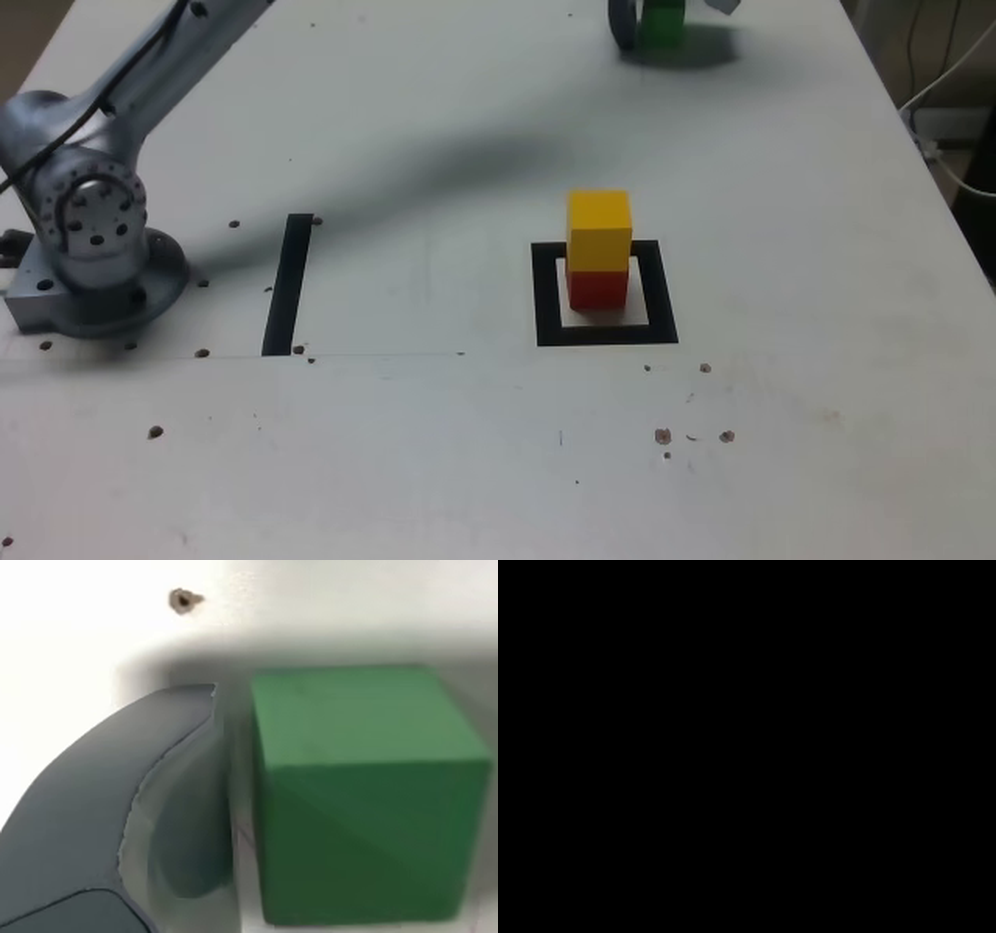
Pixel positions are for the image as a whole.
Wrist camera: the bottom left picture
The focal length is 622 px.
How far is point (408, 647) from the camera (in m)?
0.14
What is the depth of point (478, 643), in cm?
13.7
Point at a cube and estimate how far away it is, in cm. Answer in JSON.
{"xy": [365, 792], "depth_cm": 11.1}
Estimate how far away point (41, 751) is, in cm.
15.0
